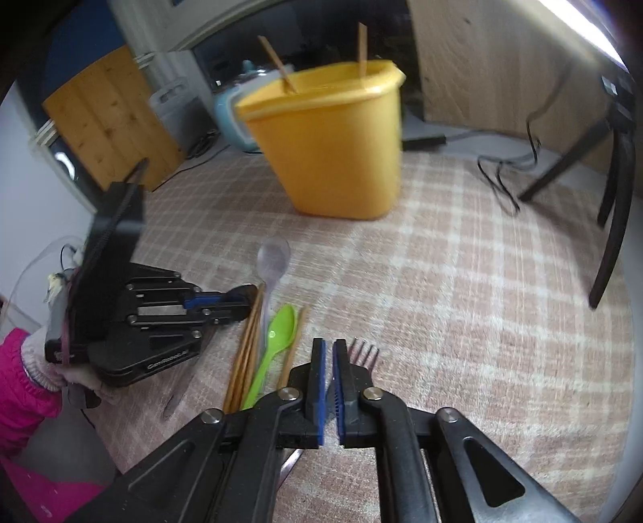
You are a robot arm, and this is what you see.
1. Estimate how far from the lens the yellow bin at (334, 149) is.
178 mm.
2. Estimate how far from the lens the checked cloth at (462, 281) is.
187 mm.
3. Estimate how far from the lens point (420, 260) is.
210 mm.
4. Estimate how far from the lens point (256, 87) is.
331 mm.
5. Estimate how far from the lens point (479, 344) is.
156 mm.
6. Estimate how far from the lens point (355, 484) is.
127 mm.
